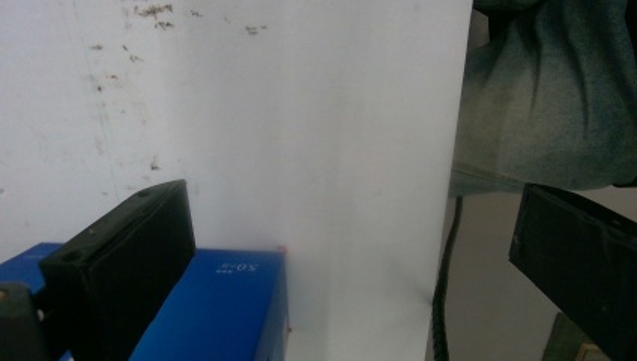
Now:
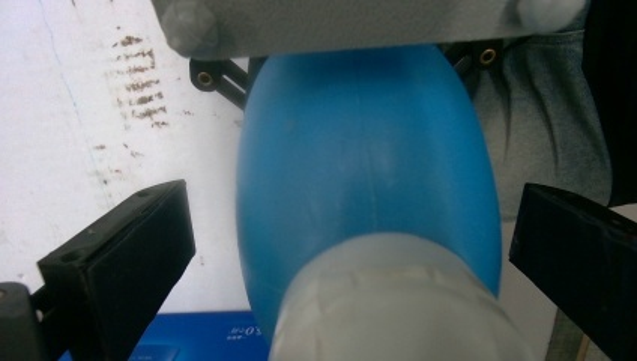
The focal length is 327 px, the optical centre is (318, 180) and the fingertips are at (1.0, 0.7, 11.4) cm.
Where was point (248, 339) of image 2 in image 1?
[240, 274]
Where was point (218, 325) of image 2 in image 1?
[209, 259]
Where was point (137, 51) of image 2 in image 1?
out of view
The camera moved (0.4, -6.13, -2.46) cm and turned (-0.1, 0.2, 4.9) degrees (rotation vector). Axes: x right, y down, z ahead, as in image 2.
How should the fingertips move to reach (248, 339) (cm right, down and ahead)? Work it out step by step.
Match in image 1: (240, 274)
Lens distortion: small
Without the rotation = (240, 274) rotated by (0.1, -0.2, -4.9) degrees = (247, 280)
Disparity in y = 280 - 339 = -59 px
Pixels from centre = 280 - 180 = 100 px
Depth = (focal length * move down - pixels from centre * move ahead) / disparity = (327 * (-6.13) - 100 * (-2.46)) / (-59) = (-2004.51 - (-246)) / (-59) = -1758.51 / (-59) = 29.8 cm
Right of the camera = (x - centre x) * depth / focal length = (248 - 318) * 29.8 / 327 = -6.4 cm
Down from the camera = (y - centre y) * depth / focal length = (339 - 180) * 29.8 / 327 = 14.5 cm
Offset = (right, down, depth) - fingertips = (-6.4, 14.5, 29.8) - (1.0, 0.7, 11.4) = (-7.4, 13.8, 18.4) cm
Between the fingers? no
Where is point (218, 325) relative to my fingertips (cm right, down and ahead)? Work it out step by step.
Match in image 1: (209, 259)
Lens distortion: small
Without the rotation = (209, 259) rotated by (0.1, -0.2, -4.9) degrees = (215, 268)
Disparity in y = 268 - 325 = -57 px
Pixels from centre = 268 - 180 = 88 px
Depth = (focal length * move down - pixels from centre * move ahead) / disparity = (327 * (-6.13) - 88 * (-2.46)) / (-57) = (-2004.51 - (-216.48)) / (-57) = -1788.03 / (-57) = 31.4 cm
Right of the camera = (x - centre x) * depth / focal length = (218 - 318) * 31.4 / 327 = -9.6 cm
Down from the camera = (y - centre y) * depth / focal length = (325 - 180) * 31.4 / 327 = 13.9 cm
Offset = (right, down, depth) - fingertips = (-9.6, 13.9, 31.4) - (1.0, 0.7, 11.4) = (-10.6, 13.2, 20.0) cm
Between the fingers? no
